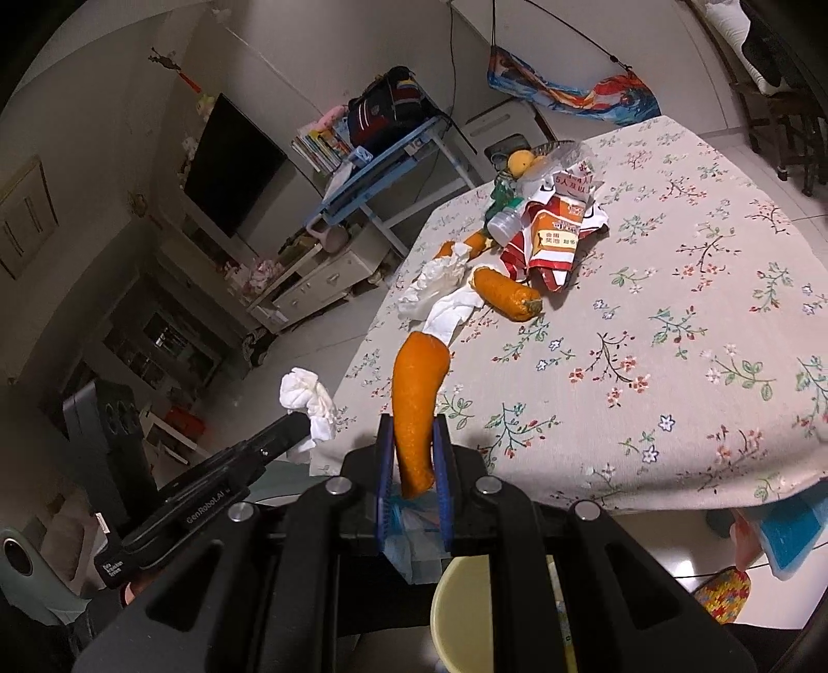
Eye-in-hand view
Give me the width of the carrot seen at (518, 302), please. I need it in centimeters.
2.8 cm
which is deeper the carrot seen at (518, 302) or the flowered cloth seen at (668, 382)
The carrot
